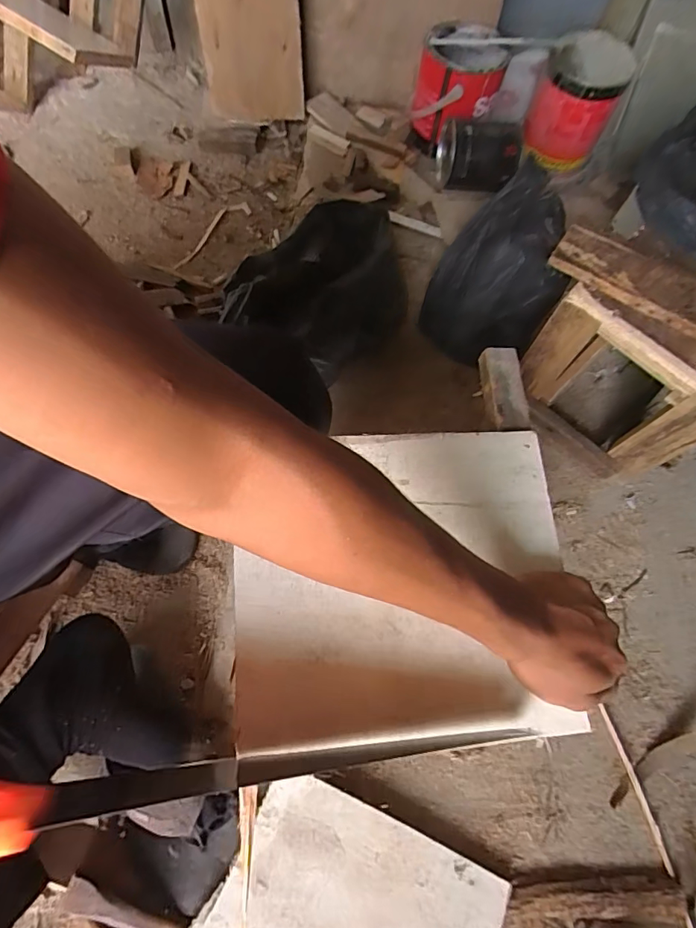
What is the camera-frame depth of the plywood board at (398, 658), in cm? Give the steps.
Edge pixels: (235, 725), (591, 725)
True span parallel to the image plane ≈ 29.1 cm
Apparent span = 591 - 235 = 356 px
Focal length ≈ 480 px
Distance from the camera = focal length × true span / apparent span = 480 × 29.1 / 356 = 39.2 cm
